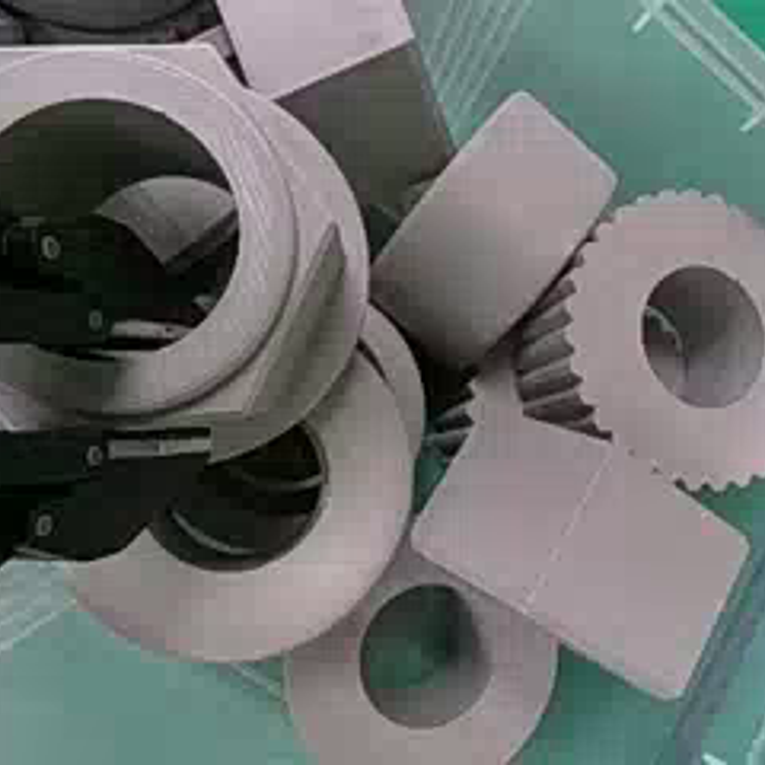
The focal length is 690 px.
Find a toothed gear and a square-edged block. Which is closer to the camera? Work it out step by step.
Toothed gear: pixel (715, 431), depth ≈ 23.4 cm
Square-edged block: pixel (642, 575), depth ≈ 17.6 cm
Compare the depths: 17.6 < 23.4
Closer to the camera: square-edged block
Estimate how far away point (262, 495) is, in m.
0.234
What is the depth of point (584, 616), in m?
0.169
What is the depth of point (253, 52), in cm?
19.4
